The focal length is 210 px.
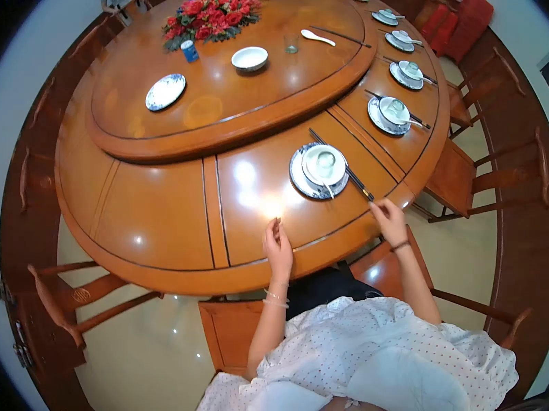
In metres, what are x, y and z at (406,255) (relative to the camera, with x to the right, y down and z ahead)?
(0.250, 0.095, 0.335)

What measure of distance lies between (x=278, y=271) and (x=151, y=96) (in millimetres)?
725

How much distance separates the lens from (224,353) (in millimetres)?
790

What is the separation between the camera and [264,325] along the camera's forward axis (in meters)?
0.371

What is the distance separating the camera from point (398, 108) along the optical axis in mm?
521

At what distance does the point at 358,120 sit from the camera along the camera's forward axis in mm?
610

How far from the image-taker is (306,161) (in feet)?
1.755

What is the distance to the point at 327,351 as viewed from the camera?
0.657 ft

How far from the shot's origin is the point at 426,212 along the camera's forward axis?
3.924 ft

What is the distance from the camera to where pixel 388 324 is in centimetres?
19.5

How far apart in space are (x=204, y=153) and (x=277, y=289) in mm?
432

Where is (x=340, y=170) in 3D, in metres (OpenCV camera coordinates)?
(0.167, -0.091, 0.517)

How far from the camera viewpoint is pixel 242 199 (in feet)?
9.543

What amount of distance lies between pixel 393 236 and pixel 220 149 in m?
0.508

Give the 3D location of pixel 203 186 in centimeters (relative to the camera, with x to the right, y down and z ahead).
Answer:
(-20.6, -5.6, 58.5)
